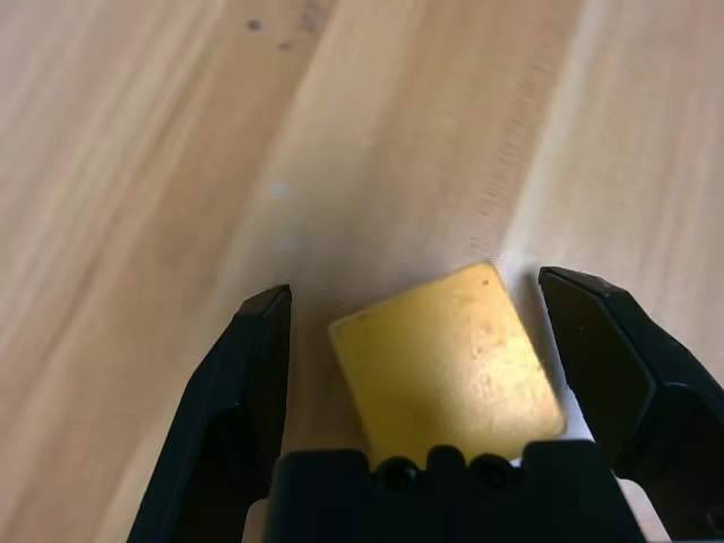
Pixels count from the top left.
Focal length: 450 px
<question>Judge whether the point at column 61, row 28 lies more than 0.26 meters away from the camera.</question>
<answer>No</answer>
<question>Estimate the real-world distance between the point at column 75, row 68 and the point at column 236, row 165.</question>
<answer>About 0.067 meters</answer>
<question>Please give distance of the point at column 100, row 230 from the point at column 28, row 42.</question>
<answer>About 0.073 meters</answer>
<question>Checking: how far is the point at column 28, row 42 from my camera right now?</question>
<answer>About 0.150 meters</answer>
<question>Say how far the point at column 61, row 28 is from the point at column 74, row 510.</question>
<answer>About 0.154 meters</answer>
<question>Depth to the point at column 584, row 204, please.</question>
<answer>About 0.139 meters</answer>
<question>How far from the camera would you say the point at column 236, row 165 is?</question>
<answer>About 0.141 meters</answer>
